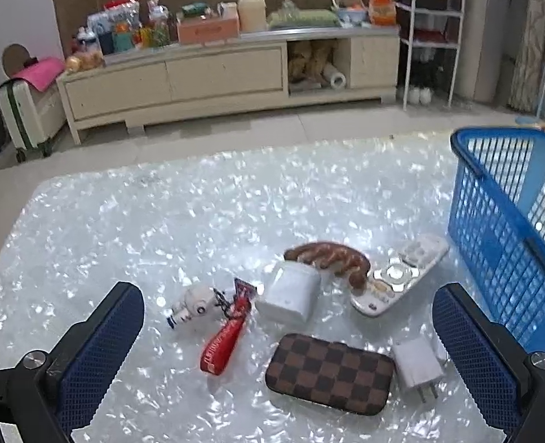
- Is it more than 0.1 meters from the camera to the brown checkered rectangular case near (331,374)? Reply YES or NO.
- YES
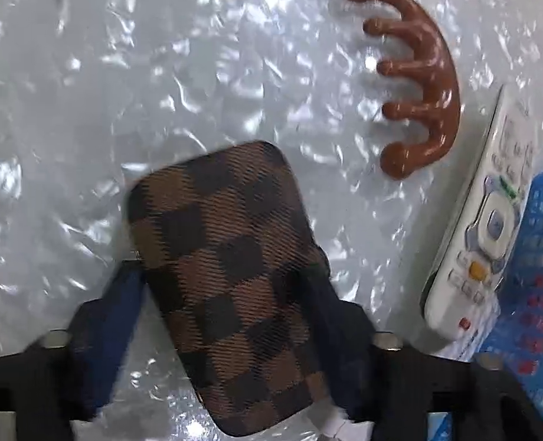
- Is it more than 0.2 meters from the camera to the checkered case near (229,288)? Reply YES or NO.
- NO
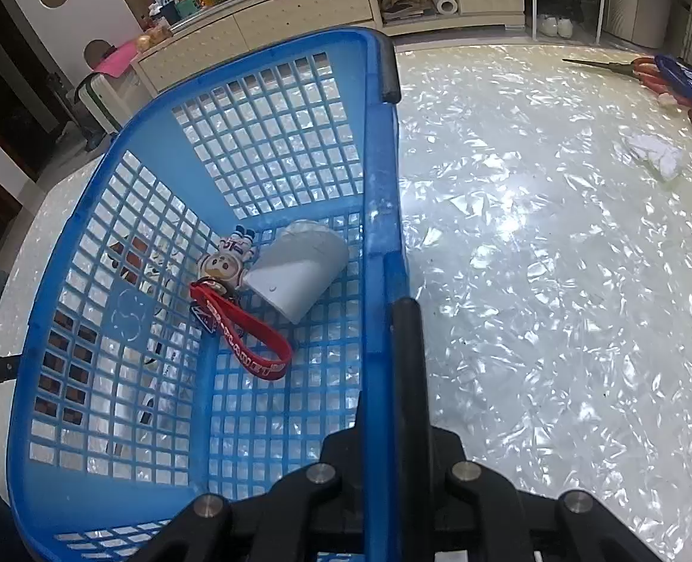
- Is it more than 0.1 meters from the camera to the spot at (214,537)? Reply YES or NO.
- NO
